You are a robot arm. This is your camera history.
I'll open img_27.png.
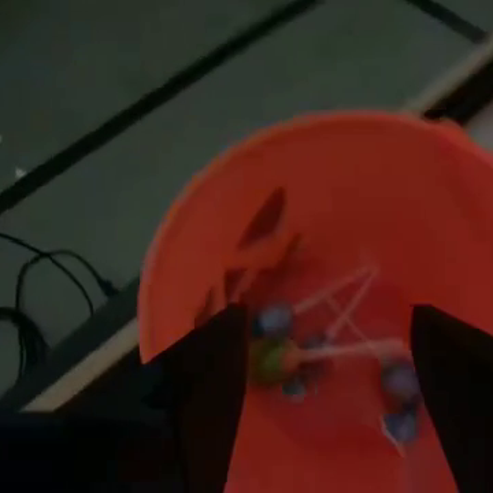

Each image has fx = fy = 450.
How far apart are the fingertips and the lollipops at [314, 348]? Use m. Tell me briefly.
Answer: My estimate: 0.136 metres.
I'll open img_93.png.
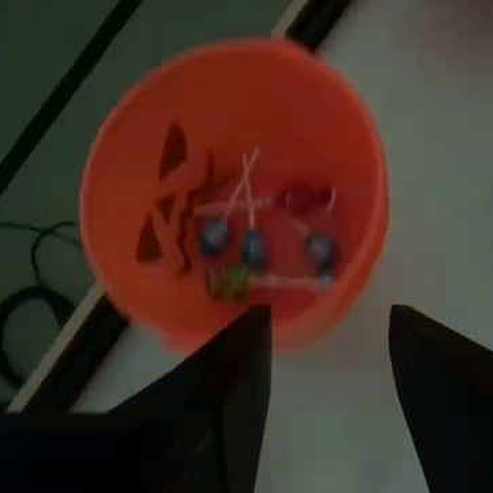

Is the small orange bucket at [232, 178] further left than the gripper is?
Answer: Yes.
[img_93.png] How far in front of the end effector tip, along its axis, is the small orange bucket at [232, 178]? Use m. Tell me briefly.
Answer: 0.208 metres forward.
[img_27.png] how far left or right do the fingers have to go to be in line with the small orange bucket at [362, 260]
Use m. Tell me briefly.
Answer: Maybe 0.025 metres to the right.
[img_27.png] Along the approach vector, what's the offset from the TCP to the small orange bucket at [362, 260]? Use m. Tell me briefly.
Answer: About 0.129 metres.
